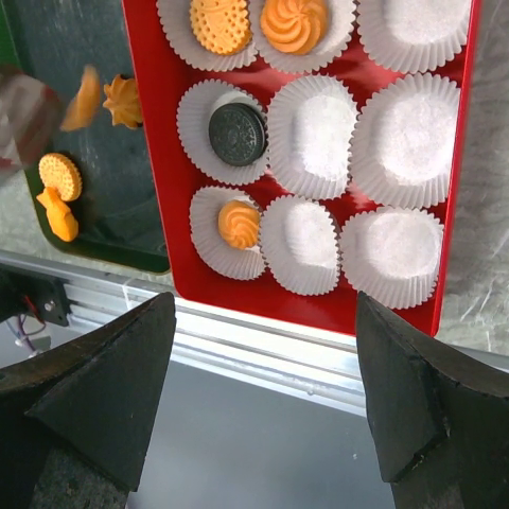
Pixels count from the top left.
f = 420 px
Question: What distance along the pointing axis separates the jaws from the dark tray at [49, 39]? Reply in plain English.
Answer: I'd say 11.5 inches.

Question: Compute the lateral displacement of the orange cookie at [221, 25] from the center of the fingertips. Reply in plain English.
Answer: 1.4 inches left, approximately.

Question: How far is the black cookie at [238, 137] from where the fingertips are? Reply in plain English.
Answer: Roughly 7.4 inches.

Question: Compared with the jaws, is the red tray at [164, 76] on the left or the right? Reply in plain English.
Answer: Left, that's it.

